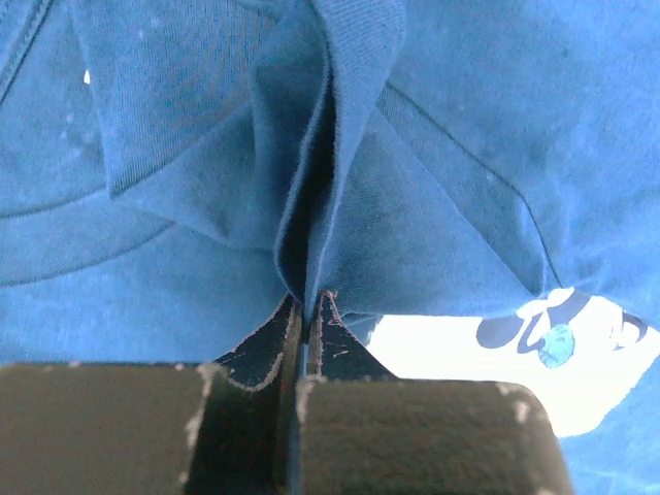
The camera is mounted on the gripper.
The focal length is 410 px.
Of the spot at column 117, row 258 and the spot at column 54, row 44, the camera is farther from the spot at column 117, row 258.
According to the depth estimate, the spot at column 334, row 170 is 12.5 centimetres from the camera.
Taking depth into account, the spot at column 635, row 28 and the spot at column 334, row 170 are 11.7 centimetres apart.
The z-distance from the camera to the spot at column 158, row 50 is 11.5 centimetres.
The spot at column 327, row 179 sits 13.1 centimetres from the camera.
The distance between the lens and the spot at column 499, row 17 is 12.8 centimetres.
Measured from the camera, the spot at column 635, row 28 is 13.8 centimetres away.
